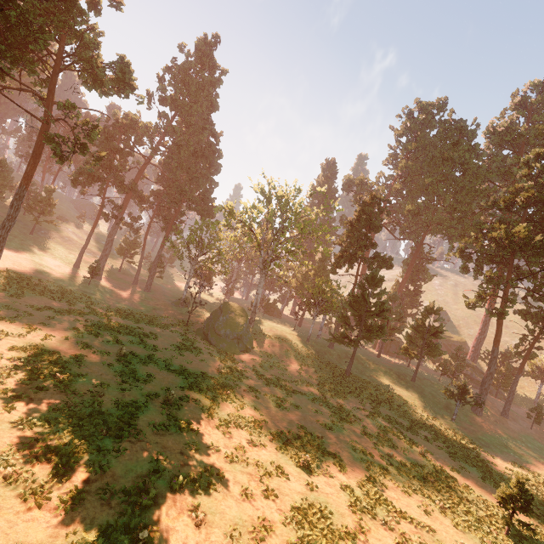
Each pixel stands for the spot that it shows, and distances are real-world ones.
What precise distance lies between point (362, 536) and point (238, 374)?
15519 millimetres

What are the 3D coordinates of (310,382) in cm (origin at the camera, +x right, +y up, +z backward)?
(439, -1251, -3091)

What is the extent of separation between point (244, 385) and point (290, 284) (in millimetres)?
33900

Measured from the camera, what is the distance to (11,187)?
50125 millimetres

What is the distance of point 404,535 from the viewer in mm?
13062

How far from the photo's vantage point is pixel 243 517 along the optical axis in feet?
36.1

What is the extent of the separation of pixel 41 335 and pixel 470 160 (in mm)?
65606

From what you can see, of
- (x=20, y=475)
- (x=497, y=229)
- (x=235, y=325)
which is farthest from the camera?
(x=497, y=229)

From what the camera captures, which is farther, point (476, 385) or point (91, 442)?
point (476, 385)

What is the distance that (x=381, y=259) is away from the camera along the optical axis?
38375mm

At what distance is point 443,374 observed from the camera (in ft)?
140

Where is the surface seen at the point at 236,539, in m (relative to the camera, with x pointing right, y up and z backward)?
(-1.29, -9.81, -9.98)

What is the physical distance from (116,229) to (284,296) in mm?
36190

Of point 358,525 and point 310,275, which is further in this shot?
point 310,275

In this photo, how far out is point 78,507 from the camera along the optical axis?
917cm

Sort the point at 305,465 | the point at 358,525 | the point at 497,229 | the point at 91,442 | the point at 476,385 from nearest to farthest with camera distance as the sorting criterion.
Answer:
the point at 91,442
the point at 358,525
the point at 305,465
the point at 497,229
the point at 476,385

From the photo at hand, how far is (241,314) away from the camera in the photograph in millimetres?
36594

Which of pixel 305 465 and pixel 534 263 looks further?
pixel 534 263

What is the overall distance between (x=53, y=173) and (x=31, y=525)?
2889 inches

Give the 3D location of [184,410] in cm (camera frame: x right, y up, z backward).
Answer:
(-540, -855, -1684)

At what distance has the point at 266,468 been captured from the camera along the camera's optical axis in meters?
14.5

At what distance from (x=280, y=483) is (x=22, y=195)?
32405 millimetres

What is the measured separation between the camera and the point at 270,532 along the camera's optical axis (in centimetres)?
1077
